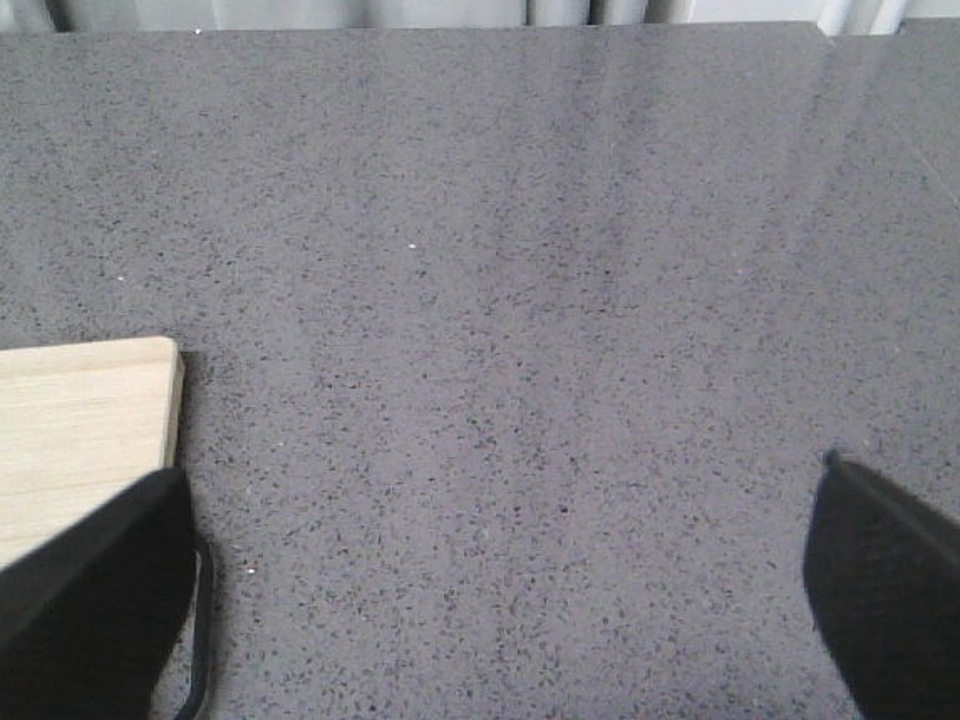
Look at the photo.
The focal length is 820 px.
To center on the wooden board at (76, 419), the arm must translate left.
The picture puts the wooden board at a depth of thirty-five centimetres.
